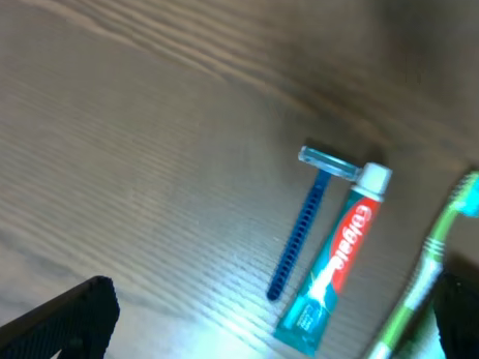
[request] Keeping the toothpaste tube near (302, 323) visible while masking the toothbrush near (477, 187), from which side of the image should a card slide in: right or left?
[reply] Right.
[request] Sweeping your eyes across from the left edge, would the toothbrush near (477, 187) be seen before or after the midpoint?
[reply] After.
